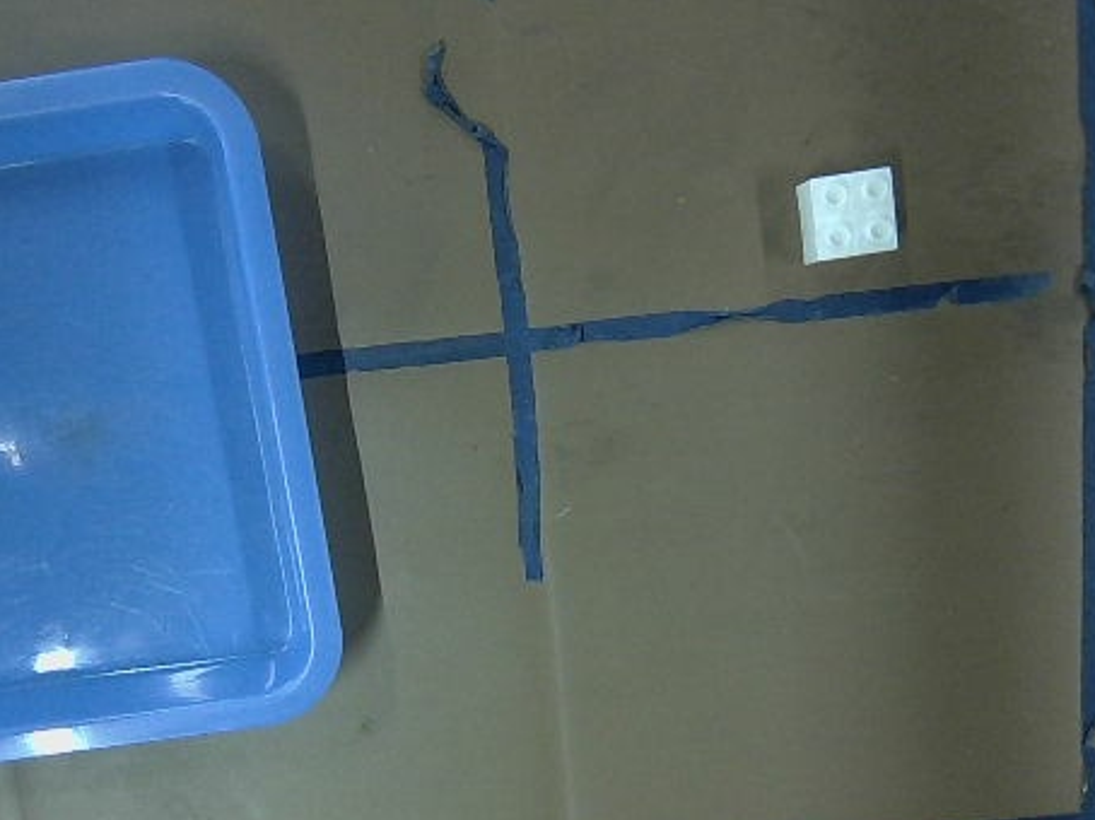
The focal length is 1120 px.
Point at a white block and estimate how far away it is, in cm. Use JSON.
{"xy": [847, 211], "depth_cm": 43.3}
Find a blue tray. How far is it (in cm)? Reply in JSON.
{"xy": [6, 500], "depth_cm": 47.9}
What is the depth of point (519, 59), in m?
0.443
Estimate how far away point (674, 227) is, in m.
0.455
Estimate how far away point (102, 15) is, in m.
0.443
